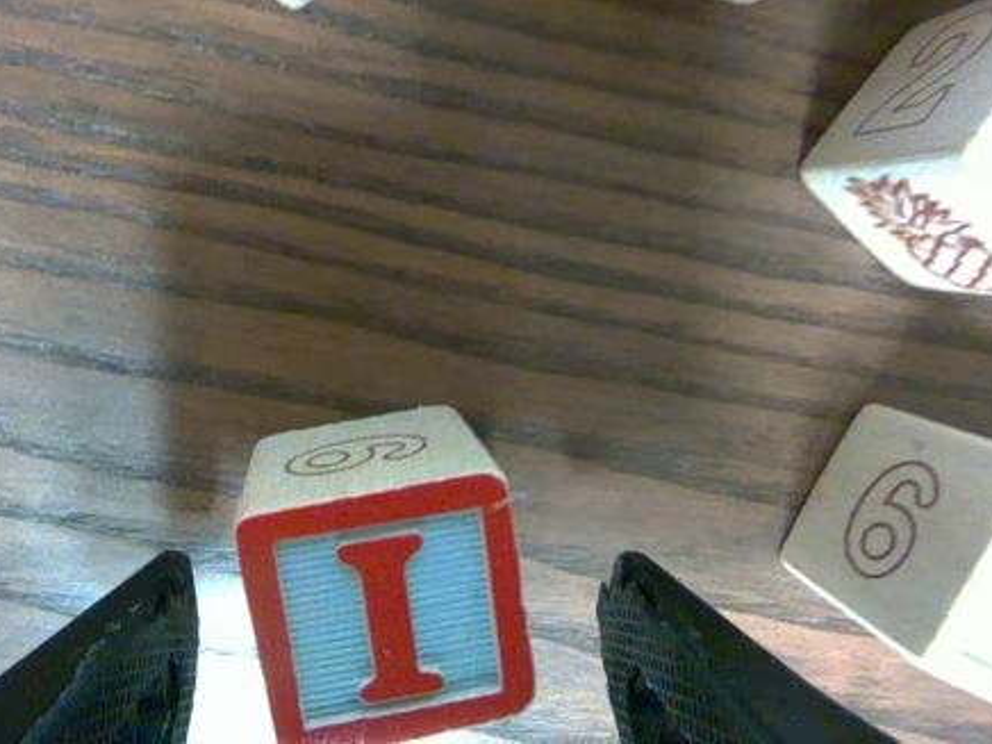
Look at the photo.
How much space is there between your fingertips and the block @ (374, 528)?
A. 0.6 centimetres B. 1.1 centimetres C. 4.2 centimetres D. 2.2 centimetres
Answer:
D
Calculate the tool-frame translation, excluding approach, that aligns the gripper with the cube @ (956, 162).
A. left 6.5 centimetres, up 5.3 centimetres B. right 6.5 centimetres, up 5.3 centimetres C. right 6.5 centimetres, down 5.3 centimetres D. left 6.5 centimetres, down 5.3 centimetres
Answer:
B
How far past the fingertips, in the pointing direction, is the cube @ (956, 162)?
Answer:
1.3 centimetres
